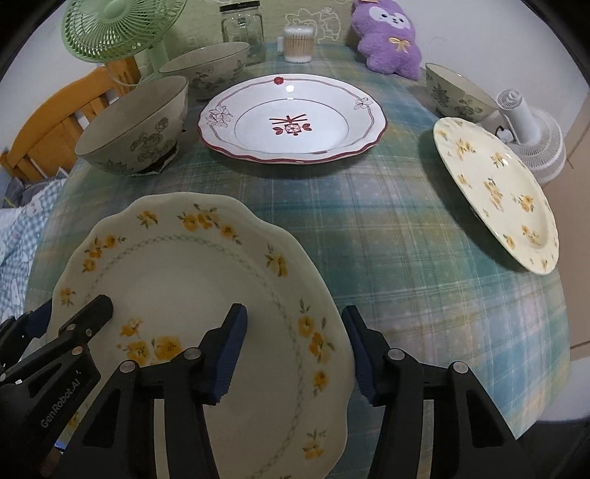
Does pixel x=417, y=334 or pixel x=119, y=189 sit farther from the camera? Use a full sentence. Depth comparison of pixel x=417, y=334 and pixel x=119, y=189: the farther is pixel x=119, y=189.
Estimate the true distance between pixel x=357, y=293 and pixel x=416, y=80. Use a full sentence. The distance from pixel x=357, y=293 to pixel x=416, y=80 is 17.7 inches.
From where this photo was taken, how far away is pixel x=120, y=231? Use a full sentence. Along the camera's viewing axis, pixel x=120, y=231 is 4.9 inches out.
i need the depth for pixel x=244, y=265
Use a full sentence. In this image, the depth of pixel x=244, y=265 is roughly 4.9 inches.
